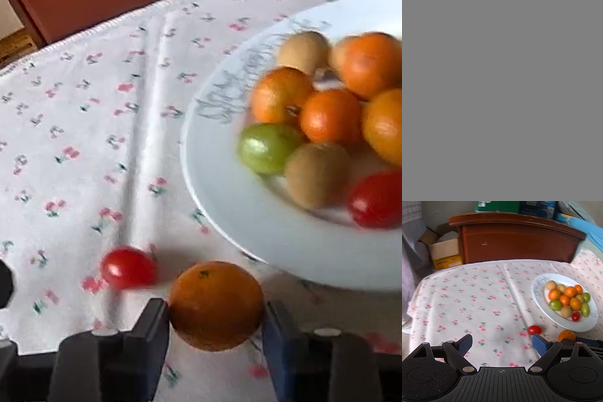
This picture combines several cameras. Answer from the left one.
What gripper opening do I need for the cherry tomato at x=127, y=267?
It's about 0.026 m across.
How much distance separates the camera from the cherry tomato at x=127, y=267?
Roughly 0.207 m from the viewpoint.
